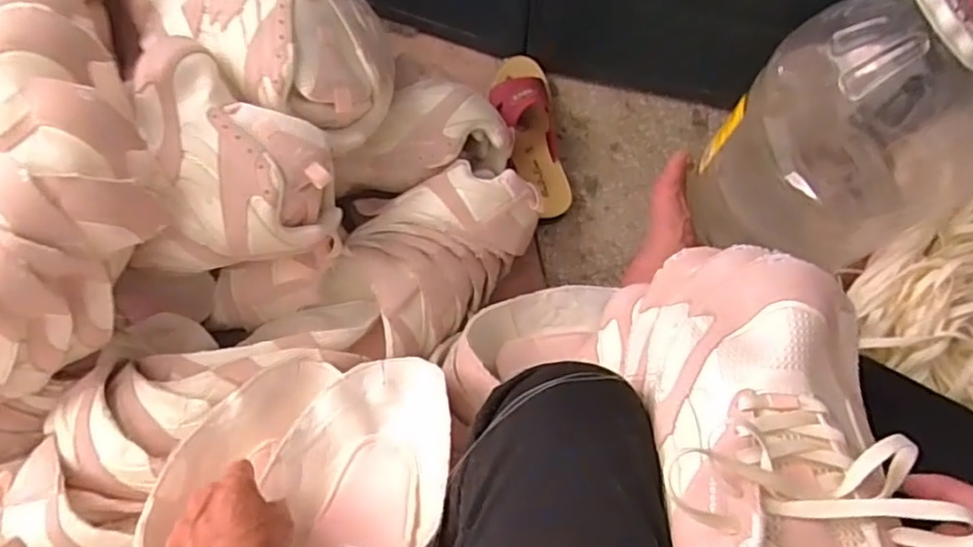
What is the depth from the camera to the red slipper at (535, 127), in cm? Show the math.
Edges: (507, 58), (560, 216)
Real size parallel to the image plane ≈ 21.4 cm
Apparent size = sqrt((560 - 507)^2 + (216 - 58)^2) = 167 px
Focal length ≈ 620 px
Distance from the camera = focal length * real size / apparent size = 620 * 21.4 / 167 = 79.4 cm
